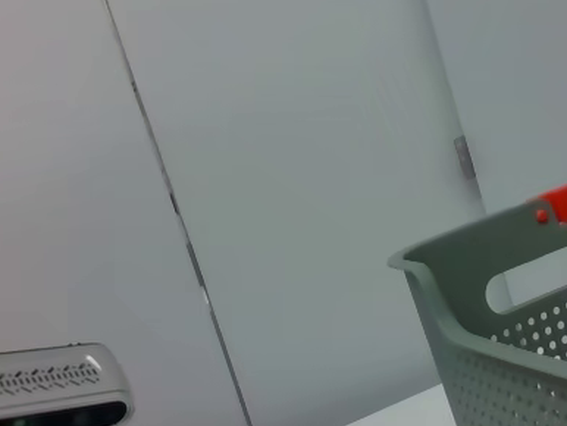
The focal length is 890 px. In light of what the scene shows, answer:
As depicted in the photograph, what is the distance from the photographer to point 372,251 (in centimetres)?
91.7

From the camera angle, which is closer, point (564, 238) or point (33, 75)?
point (564, 238)

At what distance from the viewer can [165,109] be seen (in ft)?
2.905

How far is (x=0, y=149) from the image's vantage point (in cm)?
86.5

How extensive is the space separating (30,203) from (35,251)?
0.152ft

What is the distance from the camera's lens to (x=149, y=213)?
0.887m

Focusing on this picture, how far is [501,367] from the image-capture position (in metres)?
0.418

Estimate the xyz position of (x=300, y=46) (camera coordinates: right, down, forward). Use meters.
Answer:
(0.017, -0.168, 0.900)

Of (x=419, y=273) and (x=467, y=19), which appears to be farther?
(x=467, y=19)

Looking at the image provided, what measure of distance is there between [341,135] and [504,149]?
16.7 cm

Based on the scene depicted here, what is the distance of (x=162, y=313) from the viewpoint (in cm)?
89.1

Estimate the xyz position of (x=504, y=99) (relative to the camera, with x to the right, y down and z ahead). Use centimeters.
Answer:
(20.7, -10.7, 82.3)

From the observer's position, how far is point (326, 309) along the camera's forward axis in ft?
2.997

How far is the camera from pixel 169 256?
2.923ft

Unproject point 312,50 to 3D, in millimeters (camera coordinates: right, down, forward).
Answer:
(29, -164, 901)

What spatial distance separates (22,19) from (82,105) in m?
0.093

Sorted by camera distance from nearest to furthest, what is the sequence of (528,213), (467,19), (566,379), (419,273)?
(566,379)
(419,273)
(528,213)
(467,19)

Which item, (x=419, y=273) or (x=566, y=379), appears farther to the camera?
(x=419, y=273)

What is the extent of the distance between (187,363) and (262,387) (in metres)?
0.079

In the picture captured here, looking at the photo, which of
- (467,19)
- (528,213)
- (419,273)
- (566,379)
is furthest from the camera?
(467,19)

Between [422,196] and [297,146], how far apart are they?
141 mm

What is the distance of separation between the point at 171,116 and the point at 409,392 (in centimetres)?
37.4

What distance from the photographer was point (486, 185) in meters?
0.898
